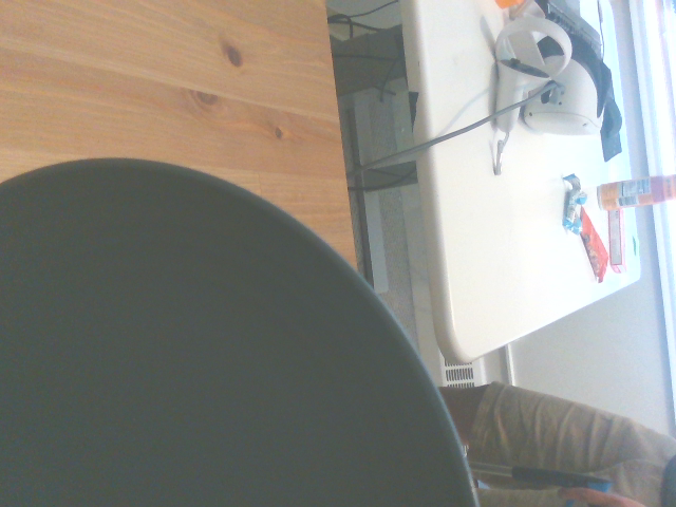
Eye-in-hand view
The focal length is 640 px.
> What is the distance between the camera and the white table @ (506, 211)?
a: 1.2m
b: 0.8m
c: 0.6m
b
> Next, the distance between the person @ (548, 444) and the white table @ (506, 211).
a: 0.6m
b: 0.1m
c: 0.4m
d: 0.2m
a
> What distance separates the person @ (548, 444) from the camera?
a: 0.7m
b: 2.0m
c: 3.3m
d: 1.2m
d
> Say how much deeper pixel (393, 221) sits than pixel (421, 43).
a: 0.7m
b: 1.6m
b
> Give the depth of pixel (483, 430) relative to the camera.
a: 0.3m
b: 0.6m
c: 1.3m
c
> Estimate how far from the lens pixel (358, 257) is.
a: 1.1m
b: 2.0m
b
